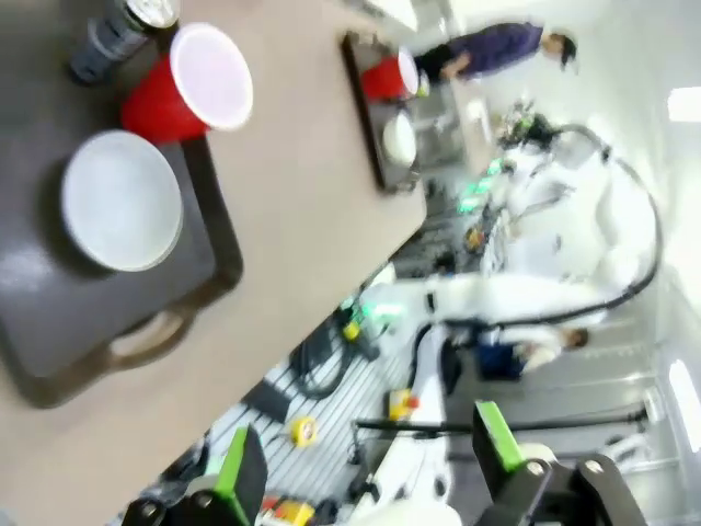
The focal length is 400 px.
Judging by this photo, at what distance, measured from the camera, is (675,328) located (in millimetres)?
2766

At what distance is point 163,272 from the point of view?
36.6 cm

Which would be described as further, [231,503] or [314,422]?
[314,422]

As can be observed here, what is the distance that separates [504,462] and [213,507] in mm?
74

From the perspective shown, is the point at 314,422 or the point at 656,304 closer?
the point at 314,422

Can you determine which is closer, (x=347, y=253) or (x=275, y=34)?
(x=275, y=34)

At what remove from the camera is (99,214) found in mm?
290

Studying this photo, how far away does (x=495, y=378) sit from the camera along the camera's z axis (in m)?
2.856

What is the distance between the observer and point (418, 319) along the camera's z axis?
1.053 metres

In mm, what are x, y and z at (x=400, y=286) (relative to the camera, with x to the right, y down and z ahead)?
(139, 48, 1093)

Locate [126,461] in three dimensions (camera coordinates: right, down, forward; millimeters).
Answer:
(-206, 178, 295)

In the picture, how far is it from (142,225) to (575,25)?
161.53 inches

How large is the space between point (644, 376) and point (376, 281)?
347.8 centimetres

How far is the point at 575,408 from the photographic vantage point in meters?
3.229

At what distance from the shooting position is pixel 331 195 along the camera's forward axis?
68.3cm

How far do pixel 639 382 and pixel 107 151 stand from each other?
4.213 meters

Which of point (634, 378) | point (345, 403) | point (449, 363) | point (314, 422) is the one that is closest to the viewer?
point (314, 422)

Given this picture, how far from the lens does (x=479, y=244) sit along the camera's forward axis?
8.061ft

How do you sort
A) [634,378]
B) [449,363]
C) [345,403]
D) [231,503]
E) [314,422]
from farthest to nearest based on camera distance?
[634,378] > [449,363] > [345,403] > [314,422] > [231,503]

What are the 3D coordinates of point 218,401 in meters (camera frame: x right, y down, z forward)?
(-0.148, 0.149, 0.415)

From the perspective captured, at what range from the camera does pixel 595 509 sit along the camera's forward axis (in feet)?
0.221

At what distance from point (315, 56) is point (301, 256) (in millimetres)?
390

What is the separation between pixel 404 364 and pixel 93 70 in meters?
1.191
